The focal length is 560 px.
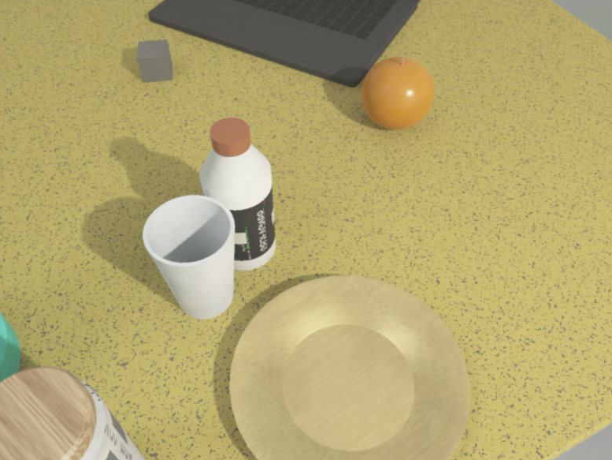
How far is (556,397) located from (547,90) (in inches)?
15.68

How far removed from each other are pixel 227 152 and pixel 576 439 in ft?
1.11

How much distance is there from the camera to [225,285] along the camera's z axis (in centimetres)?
45.3

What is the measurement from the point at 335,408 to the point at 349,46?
46.9 cm

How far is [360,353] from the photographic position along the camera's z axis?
45.7 centimetres

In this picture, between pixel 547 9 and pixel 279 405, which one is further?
pixel 547 9

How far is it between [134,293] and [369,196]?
24.7 centimetres

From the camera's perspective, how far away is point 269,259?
20.49 inches

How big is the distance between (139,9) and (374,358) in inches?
23.94

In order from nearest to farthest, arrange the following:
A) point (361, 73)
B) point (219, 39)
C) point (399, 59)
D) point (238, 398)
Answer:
point (238, 398)
point (399, 59)
point (361, 73)
point (219, 39)

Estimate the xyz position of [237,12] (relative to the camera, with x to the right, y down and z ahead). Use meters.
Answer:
(-0.094, -0.298, 0.763)

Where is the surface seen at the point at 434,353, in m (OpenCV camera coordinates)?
(0.103, 0.099, 0.448)

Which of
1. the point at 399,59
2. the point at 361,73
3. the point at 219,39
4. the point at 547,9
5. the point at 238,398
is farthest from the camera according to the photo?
the point at 547,9

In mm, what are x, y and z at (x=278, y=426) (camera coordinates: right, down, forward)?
(-21, 146, 414)

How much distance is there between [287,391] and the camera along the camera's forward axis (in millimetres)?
436

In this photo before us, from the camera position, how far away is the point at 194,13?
0.76 m

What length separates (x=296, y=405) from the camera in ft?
1.41

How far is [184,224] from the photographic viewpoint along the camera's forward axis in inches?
18.06

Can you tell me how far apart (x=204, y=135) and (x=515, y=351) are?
0.39 metres

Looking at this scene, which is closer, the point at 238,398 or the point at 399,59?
the point at 238,398

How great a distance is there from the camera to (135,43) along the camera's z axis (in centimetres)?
73.7

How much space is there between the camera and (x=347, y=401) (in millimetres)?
432
